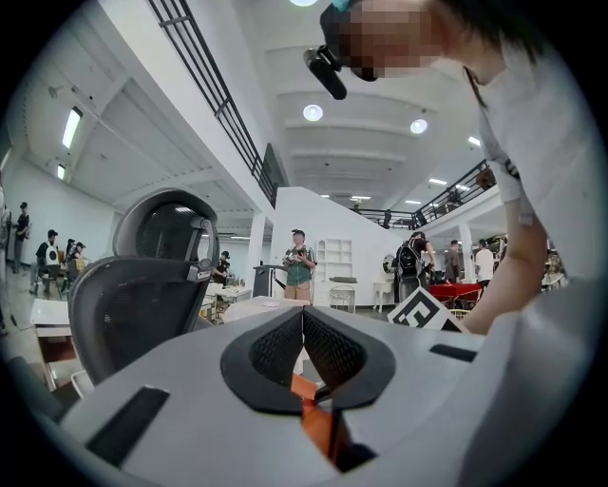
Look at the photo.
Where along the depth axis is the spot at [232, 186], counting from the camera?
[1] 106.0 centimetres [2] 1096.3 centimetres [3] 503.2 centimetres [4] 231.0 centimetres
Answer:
[4] 231.0 centimetres
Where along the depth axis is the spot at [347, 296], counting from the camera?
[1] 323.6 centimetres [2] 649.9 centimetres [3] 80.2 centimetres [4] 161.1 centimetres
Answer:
[1] 323.6 centimetres
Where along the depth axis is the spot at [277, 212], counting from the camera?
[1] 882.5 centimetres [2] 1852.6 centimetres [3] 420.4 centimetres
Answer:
[3] 420.4 centimetres
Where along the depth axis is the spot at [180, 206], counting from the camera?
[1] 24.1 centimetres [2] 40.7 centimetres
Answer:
[1] 24.1 centimetres
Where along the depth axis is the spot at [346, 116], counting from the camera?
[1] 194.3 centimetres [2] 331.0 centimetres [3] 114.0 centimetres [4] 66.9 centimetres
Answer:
[2] 331.0 centimetres
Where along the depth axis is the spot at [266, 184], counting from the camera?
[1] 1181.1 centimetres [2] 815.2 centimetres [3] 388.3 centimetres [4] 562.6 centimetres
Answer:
[3] 388.3 centimetres
